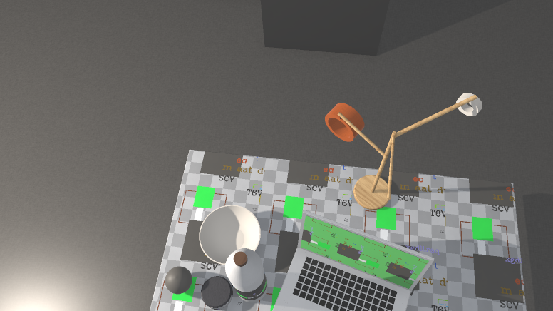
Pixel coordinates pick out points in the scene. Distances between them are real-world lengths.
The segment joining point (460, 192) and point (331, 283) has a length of 49 cm.
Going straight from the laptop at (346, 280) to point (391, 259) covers 17 cm.
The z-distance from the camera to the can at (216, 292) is 127 cm.
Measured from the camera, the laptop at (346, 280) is 129 cm away.
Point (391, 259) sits 118 cm from the camera.
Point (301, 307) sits 126 cm from the camera.
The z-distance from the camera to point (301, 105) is 261 cm.
